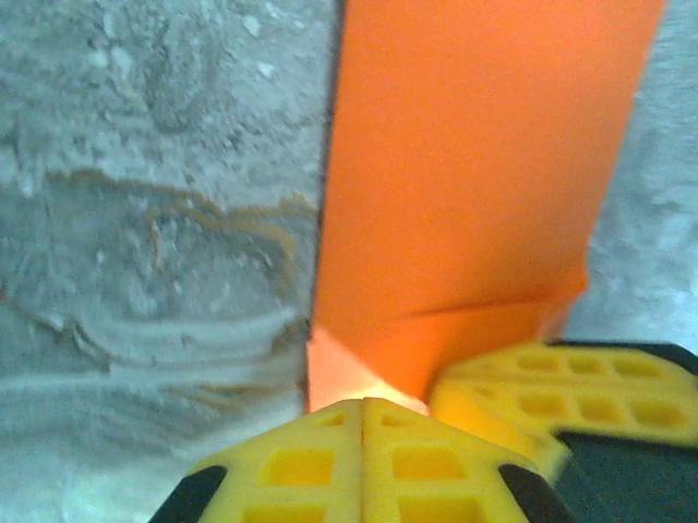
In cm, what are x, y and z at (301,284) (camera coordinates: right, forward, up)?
(-1.1, 9.1, -0.5)

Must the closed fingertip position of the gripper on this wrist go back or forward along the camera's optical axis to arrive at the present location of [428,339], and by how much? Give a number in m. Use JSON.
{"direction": "forward", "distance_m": 0.022}

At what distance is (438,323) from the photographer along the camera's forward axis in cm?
11.5

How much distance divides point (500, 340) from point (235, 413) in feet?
0.26

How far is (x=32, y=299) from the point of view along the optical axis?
67 millimetres

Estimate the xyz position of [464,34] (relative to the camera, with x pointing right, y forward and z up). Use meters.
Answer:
(0.023, 0.090, 0.048)

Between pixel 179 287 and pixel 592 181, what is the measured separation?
120 mm

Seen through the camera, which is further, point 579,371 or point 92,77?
point 579,371

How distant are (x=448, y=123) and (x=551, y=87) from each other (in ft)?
0.11

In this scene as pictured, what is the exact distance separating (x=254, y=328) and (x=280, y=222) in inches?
0.91

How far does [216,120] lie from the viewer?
72 mm

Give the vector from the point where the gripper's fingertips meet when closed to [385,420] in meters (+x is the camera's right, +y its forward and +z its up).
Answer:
(0.004, -0.014, 0.006)

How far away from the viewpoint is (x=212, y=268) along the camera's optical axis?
0.08 m

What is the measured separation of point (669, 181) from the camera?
6.02 inches

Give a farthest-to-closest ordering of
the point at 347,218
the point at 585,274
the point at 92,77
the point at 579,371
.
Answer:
the point at 585,274 > the point at 579,371 > the point at 347,218 > the point at 92,77

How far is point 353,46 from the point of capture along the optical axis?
0.08m

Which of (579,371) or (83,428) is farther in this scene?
(579,371)

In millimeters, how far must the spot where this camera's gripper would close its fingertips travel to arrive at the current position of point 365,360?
18

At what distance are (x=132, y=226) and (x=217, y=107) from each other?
0.02 meters

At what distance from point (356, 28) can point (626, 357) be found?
0.11 metres

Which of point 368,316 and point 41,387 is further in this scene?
point 368,316

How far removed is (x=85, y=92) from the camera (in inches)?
2.44

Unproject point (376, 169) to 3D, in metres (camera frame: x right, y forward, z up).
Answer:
(0.005, 0.091, 0.020)

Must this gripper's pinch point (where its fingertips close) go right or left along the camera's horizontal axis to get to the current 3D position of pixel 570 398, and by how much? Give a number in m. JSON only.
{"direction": "right", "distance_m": 0.051}

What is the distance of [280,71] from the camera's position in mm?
74

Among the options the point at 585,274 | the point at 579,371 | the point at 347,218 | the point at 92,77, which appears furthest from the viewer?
the point at 585,274

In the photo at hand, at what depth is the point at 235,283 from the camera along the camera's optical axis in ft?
0.27
